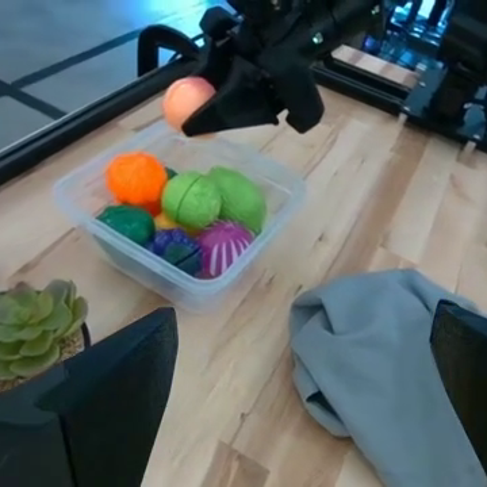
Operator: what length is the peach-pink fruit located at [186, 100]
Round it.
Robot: Looks like 5 cm.
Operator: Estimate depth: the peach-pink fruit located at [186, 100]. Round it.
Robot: Roughly 37 cm from the viewpoint.
